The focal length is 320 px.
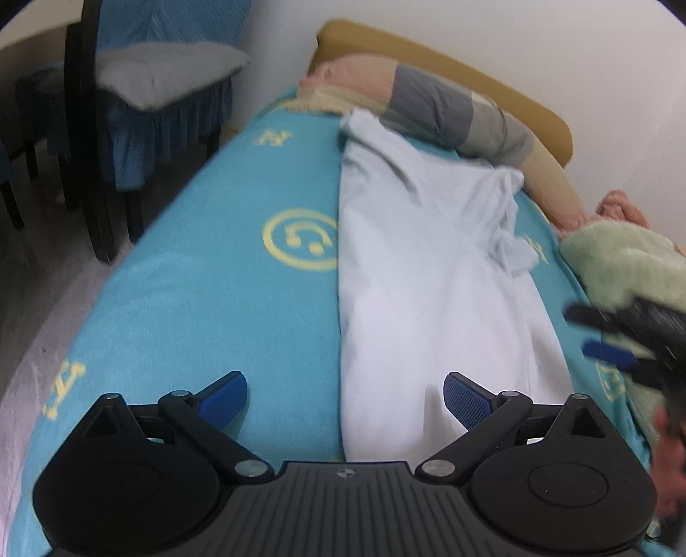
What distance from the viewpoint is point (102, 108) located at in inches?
15.11

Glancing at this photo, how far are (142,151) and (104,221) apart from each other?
0.583ft

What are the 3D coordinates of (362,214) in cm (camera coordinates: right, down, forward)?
(1.5, -7.7, 28.3)

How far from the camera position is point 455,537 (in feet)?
0.133

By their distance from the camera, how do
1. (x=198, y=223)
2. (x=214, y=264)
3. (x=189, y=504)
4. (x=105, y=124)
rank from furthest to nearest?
(x=105, y=124) → (x=198, y=223) → (x=214, y=264) → (x=189, y=504)

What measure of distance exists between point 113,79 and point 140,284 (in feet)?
1.565

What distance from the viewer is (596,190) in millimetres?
899

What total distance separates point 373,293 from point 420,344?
4.9 cm

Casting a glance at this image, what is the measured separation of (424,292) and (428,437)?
4.54 inches

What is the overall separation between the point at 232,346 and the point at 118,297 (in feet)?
0.327

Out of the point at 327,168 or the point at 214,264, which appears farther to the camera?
the point at 327,168

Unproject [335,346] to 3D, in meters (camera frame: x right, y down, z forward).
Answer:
(-0.006, 0.030, 0.204)

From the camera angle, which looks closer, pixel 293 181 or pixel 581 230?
pixel 293 181

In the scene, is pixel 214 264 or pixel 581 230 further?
pixel 581 230

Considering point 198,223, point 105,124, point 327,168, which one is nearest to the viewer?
point 198,223

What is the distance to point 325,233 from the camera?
273 mm

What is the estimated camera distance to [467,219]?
0.325m

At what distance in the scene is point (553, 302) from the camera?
33.7 centimetres

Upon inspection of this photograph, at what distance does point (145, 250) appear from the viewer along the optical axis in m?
0.223

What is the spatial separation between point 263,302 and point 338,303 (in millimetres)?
52

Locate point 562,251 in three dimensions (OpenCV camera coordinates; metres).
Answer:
(0.338, -0.074, 0.413)

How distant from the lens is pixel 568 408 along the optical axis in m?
0.077

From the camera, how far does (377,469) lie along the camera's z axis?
6.1 centimetres
